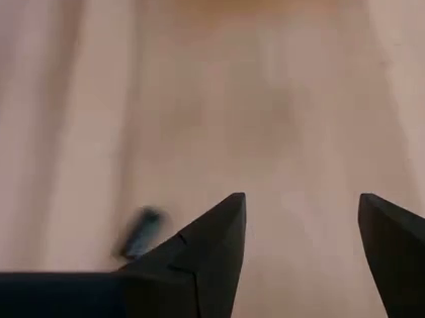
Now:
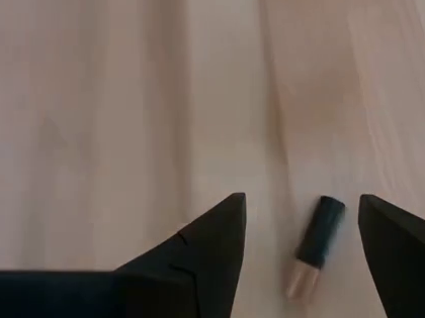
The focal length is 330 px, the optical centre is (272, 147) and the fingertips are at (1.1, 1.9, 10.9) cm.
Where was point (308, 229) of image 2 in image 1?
[130, 236]
